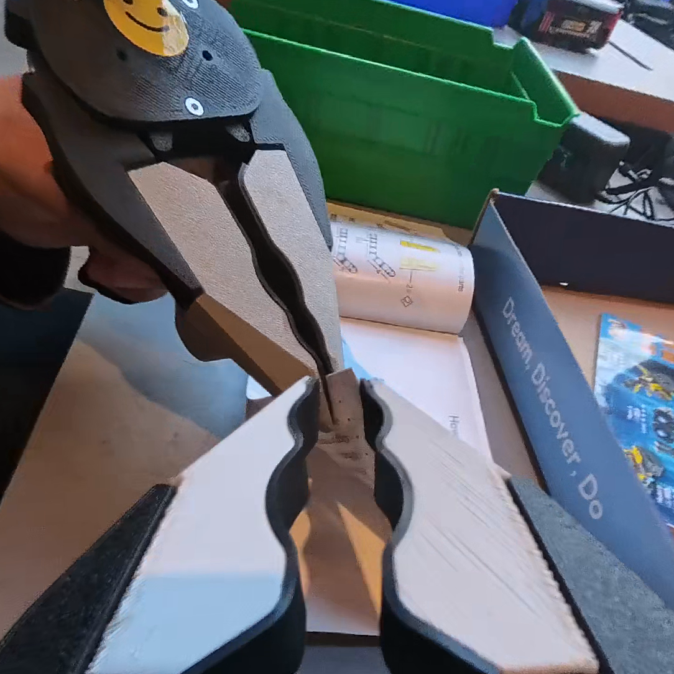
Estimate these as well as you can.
What depth does the camera see the open instruction booklet at (402, 284) at?
31.3 cm.
What depth does the camera see the green bin at (402, 109) at?
40.0 cm.
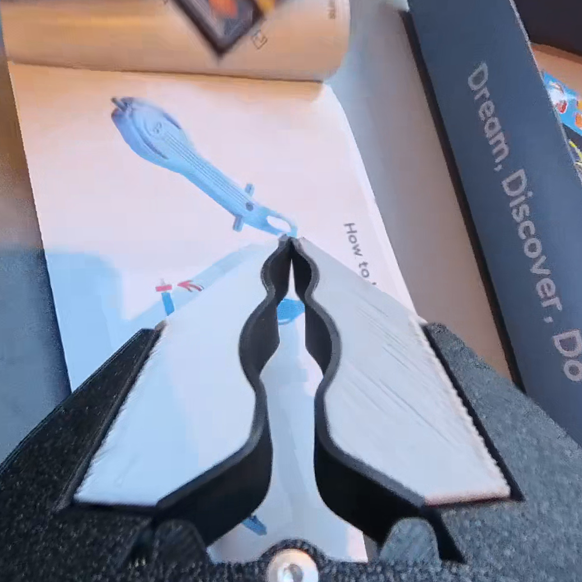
What depth does the camera see pixel (131, 62) at?
17.2 cm.
What depth does the camera see the white instruction sheet at (201, 192) at?
17.1 cm.
